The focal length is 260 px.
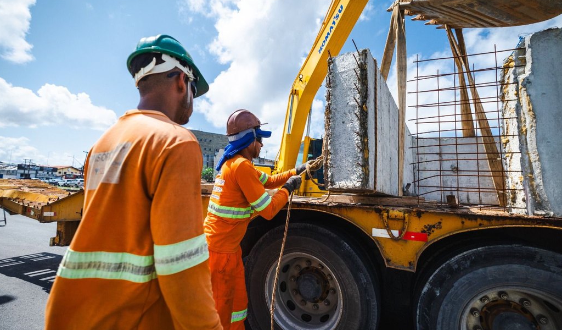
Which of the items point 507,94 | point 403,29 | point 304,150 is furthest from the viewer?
point 304,150

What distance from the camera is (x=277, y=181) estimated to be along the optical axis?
3.24 meters

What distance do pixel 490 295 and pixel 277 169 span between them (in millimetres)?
3232

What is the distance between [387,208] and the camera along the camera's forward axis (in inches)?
86.0

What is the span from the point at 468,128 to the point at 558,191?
1.83 metres

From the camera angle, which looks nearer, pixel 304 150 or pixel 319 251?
pixel 319 251

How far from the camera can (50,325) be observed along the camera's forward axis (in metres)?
0.84

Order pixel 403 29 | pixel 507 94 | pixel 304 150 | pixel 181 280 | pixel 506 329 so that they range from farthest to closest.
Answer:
pixel 304 150, pixel 403 29, pixel 507 94, pixel 506 329, pixel 181 280

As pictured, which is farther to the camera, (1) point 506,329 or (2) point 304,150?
(2) point 304,150

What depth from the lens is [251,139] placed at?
8.80 feet

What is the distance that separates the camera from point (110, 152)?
97 cm

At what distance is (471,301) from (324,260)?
110cm

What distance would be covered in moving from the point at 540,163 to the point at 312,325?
2.30m

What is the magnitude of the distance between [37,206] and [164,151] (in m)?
4.85

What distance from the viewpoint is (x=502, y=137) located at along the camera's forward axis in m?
2.46

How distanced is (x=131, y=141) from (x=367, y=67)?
6.34 ft

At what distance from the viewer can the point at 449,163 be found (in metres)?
3.62

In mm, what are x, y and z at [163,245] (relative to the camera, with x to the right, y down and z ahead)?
(-403, 274, 879)

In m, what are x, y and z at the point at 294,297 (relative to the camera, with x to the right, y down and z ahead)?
(0.14, 1.37, 2.71)

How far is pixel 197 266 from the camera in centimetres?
94

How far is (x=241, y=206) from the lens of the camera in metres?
2.41

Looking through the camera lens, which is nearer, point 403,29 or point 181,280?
point 181,280

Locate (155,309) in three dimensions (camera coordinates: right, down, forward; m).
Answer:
(-0.47, 0.54, 0.97)
